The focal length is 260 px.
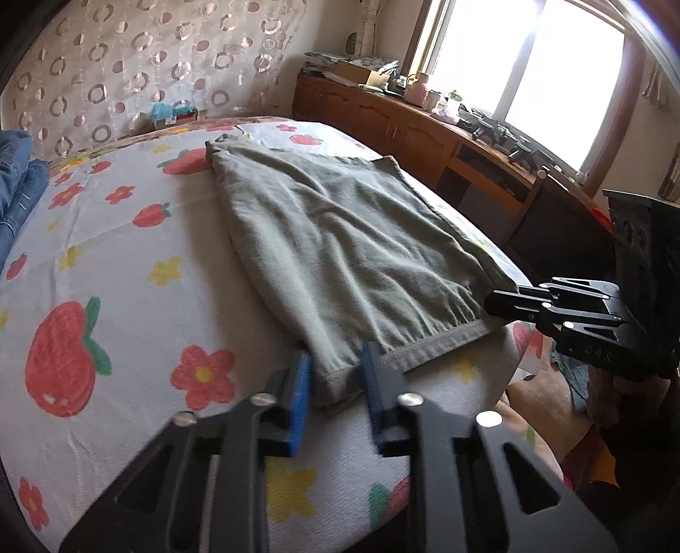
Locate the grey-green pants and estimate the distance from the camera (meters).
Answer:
(340,255), 0.171 meters

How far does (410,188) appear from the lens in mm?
278

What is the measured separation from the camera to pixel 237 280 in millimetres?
151

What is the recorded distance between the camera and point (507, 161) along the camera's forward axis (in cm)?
92.3

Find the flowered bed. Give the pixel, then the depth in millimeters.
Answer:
[128,264], 136 millimeters

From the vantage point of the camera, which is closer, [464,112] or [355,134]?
[464,112]

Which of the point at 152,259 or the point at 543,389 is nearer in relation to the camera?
the point at 152,259

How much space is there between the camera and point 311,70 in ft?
5.05

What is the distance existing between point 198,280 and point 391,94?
5.857 ft

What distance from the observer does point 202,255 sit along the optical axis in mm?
158

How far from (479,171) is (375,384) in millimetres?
1242

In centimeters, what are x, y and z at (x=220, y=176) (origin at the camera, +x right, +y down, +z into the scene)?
(-10.1, -9.2, 19.5)

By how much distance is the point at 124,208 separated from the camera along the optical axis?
0.554 ft

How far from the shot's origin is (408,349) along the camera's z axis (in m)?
0.13

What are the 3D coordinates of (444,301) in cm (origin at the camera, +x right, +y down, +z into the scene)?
(7.0, 1.2, 16.2)

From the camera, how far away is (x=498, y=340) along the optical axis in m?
0.17

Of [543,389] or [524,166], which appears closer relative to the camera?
[543,389]

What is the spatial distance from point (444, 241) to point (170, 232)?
220mm

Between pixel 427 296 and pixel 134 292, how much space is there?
0.19m
